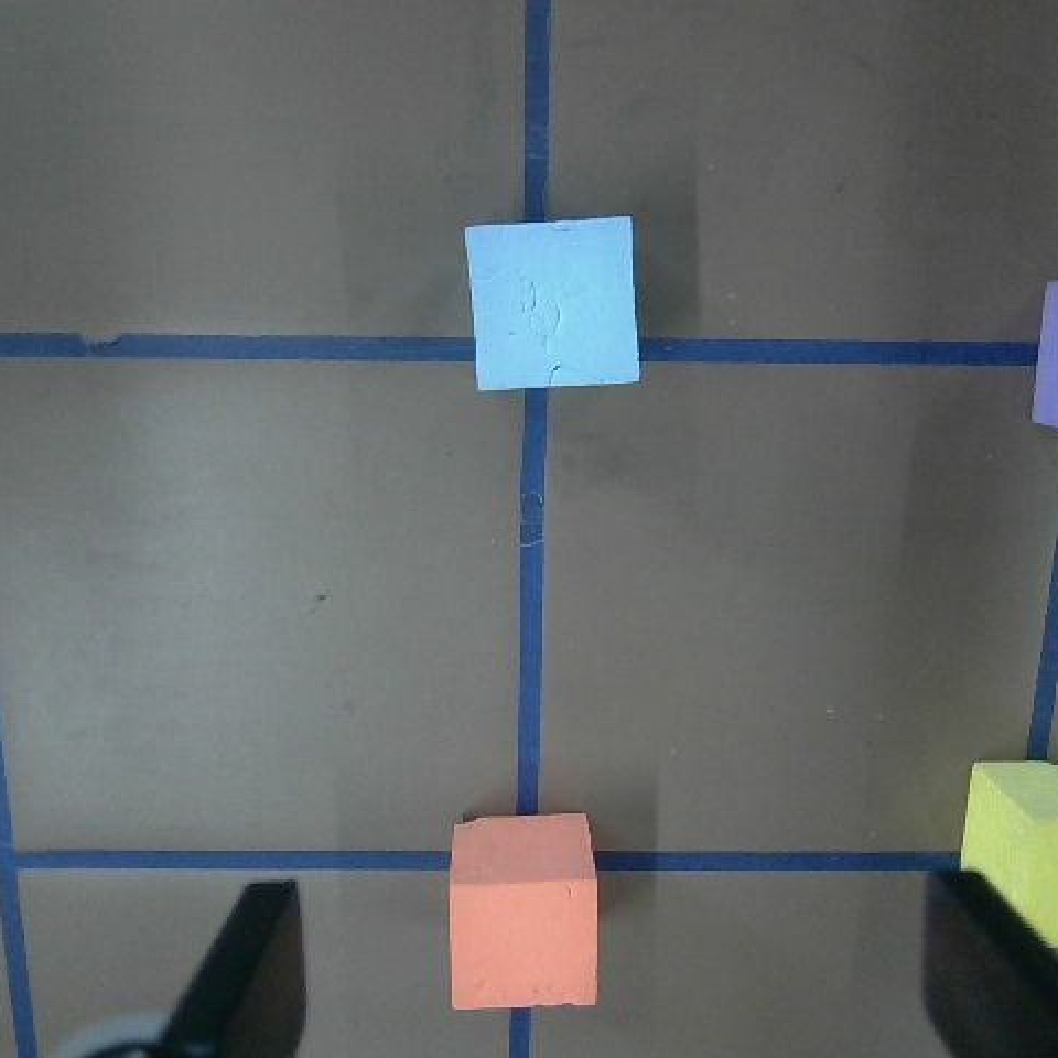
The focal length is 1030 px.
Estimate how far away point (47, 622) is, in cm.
45.6
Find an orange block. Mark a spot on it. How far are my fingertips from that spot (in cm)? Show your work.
Where the fingertips would meet: pixel (606, 898), depth ≈ 16.0 cm
Orange block: pixel (523, 913), depth ≈ 42.5 cm
Ahead = object depth - fingertip depth = 42.5 - 16.0 = 26.5 cm
Right of the fingertips ≈ -1.5 cm
Down from the fingertips ≈ 10.2 cm
Straight-line distance = sqrt(ahead^2 + right^2 + down^2) = sqrt(26.5^2 + (-1.5)^2 + 10.2^2) = 28.4 cm
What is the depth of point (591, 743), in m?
0.473
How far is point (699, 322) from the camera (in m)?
0.431
